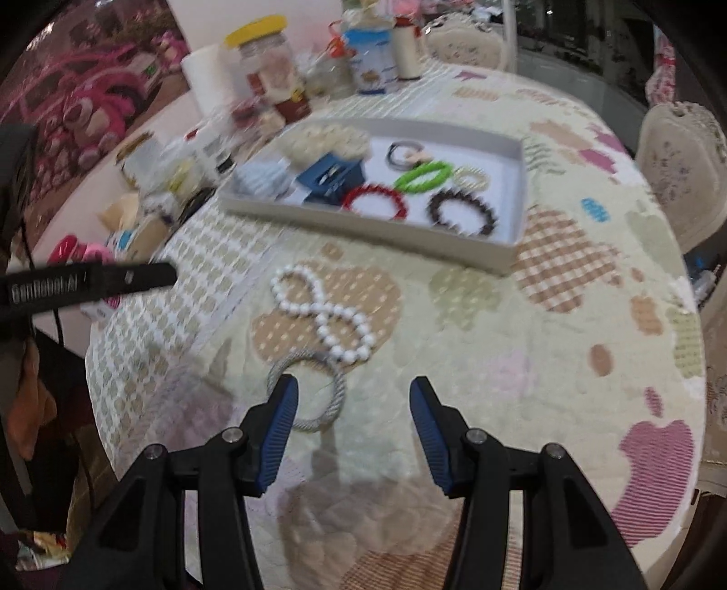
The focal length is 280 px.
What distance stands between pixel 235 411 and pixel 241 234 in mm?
197

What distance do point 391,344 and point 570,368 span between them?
135mm

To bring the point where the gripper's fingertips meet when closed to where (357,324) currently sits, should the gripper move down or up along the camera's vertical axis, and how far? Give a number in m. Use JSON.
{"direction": "up", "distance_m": 0.027}

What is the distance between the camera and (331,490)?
0.481 feet

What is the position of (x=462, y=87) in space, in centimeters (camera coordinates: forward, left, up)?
(45.9, -26.7, 53.0)

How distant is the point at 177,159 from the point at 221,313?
1.036 feet

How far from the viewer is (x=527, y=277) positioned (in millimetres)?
192

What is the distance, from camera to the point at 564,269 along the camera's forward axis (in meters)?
0.19

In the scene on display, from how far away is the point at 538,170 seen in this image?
0.26 m

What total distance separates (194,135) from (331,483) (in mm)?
447

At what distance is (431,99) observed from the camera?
42.2 centimetres

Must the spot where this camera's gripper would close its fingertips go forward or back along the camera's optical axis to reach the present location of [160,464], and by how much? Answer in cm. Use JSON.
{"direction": "back", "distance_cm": 7.3}

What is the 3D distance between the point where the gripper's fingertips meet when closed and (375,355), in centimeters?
6.1

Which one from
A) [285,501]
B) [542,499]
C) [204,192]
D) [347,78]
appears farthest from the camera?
[347,78]

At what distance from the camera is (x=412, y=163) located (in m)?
0.28

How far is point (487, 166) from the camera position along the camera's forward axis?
0.890 feet

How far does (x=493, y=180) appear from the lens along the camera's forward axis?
257 mm

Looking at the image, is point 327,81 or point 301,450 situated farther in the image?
point 327,81

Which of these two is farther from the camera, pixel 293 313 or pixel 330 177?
pixel 330 177

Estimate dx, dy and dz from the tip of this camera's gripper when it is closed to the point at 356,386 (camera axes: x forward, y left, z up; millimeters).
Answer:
(50, -3, -14)

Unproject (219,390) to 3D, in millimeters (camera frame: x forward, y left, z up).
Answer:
(198, 104, -64)

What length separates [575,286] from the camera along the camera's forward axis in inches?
6.99

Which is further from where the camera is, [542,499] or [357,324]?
[357,324]

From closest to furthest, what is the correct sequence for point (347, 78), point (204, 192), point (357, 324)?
point (357, 324), point (204, 192), point (347, 78)

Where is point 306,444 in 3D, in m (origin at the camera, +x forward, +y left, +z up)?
(0.165, 0.029, -0.087)

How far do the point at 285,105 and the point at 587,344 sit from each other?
60.5 centimetres

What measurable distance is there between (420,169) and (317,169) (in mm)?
112
